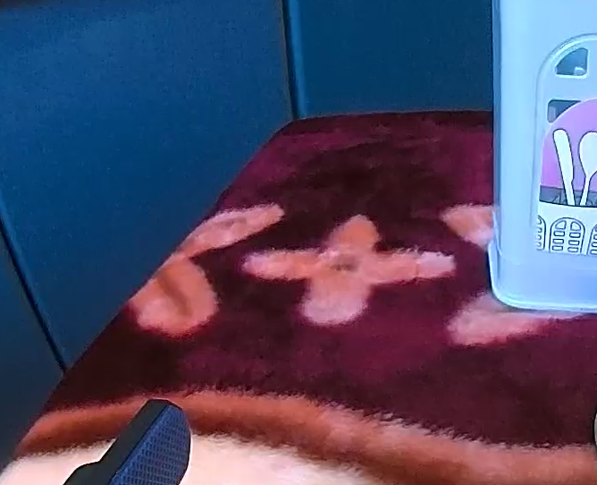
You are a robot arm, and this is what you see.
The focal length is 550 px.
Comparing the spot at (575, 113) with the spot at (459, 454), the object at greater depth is the spot at (575, 113).
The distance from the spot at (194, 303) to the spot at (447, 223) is 14.4 cm.
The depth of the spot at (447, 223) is 30.0 cm.
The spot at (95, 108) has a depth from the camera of 52.3 cm.
